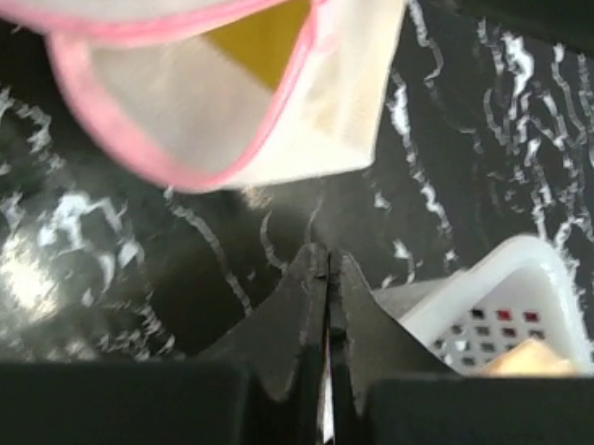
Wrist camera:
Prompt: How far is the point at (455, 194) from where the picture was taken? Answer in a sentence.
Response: It's about 39.5 cm away.

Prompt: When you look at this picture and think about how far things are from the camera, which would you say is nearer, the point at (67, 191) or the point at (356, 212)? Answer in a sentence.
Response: It looks like the point at (67, 191) is nearer.

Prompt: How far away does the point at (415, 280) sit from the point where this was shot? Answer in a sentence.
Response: It's roughly 38.0 cm from the lens.

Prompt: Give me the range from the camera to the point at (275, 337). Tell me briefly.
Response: 9.1 cm.

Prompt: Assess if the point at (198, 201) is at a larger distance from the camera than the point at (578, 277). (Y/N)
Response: N

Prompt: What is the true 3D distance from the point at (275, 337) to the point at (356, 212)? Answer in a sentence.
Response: I get 26.0 cm.

